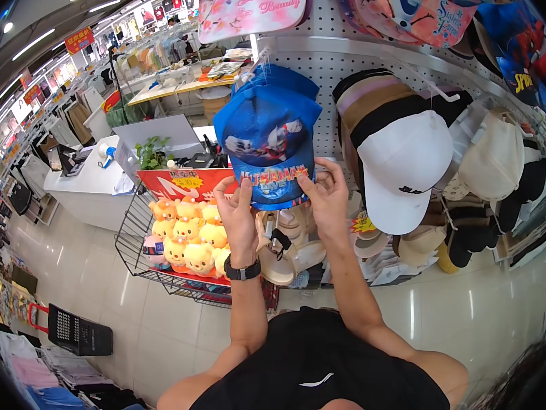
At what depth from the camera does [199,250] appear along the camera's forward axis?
766 mm

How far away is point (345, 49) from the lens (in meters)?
0.314

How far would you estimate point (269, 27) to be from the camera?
0.160 metres

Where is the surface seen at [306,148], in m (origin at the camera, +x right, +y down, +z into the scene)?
(0.058, -0.097, 0.352)

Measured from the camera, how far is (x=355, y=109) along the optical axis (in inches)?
13.17

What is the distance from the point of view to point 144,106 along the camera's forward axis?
2.493 m

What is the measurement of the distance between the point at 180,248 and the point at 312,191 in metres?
0.680

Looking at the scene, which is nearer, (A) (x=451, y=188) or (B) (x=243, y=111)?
(B) (x=243, y=111)

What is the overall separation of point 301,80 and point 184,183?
62.3 centimetres

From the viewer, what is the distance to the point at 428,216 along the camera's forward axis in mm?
485

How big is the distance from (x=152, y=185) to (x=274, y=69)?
0.795m

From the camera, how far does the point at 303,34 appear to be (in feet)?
1.079

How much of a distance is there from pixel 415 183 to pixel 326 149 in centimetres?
38.0

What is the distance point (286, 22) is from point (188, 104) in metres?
2.879

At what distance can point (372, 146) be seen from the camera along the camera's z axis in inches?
11.14

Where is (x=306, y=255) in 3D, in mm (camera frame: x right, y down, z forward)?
(91, 138, 560)

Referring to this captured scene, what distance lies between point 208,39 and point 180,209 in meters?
0.836

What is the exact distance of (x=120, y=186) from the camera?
1.073 meters

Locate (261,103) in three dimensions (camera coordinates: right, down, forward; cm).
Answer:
(-1.5, -13.4, 25.5)
